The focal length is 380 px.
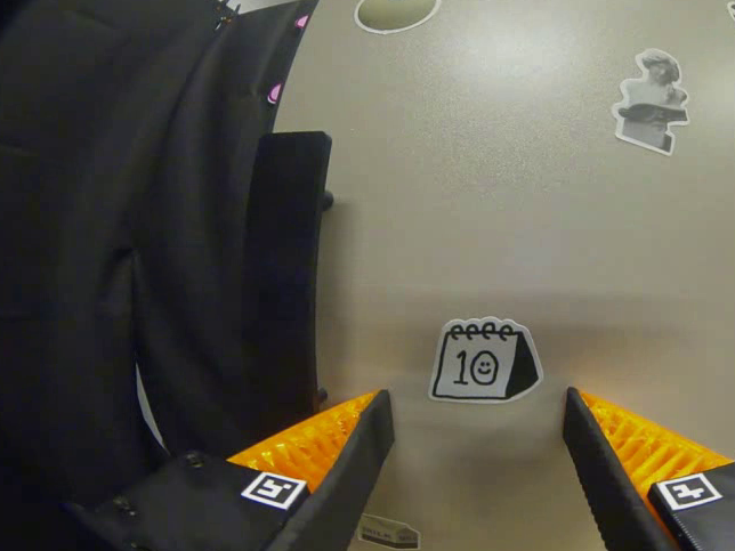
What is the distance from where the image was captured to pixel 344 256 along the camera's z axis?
15.5 cm

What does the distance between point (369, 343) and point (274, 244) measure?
6.1cm

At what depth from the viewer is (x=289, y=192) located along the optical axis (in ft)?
0.416

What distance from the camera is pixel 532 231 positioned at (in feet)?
0.413

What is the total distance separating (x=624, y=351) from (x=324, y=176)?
0.138 meters

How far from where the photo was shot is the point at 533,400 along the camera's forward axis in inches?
5.10

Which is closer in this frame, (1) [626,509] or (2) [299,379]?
(1) [626,509]

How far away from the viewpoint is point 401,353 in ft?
0.487

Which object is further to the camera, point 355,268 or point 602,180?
point 355,268

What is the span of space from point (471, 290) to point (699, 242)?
9.8 centimetres

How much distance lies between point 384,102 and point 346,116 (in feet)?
0.061

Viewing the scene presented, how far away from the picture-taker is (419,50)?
137mm

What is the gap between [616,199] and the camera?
4.40 inches

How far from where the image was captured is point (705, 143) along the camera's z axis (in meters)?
0.092

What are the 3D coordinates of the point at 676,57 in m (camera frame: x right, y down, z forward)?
(0.129, -0.113, 0.090)

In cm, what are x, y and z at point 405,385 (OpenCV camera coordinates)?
(1.4, 5.3, 14.8)

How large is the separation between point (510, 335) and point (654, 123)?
0.387ft

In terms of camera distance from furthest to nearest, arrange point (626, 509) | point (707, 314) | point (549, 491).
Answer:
point (549, 491)
point (707, 314)
point (626, 509)

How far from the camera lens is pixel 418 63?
0.451ft

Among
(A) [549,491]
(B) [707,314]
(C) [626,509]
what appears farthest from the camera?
(A) [549,491]

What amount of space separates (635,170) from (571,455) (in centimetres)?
13.5

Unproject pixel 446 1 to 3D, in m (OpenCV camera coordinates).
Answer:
(0.026, -0.153, 0.130)

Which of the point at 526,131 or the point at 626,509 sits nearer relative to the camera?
the point at 626,509
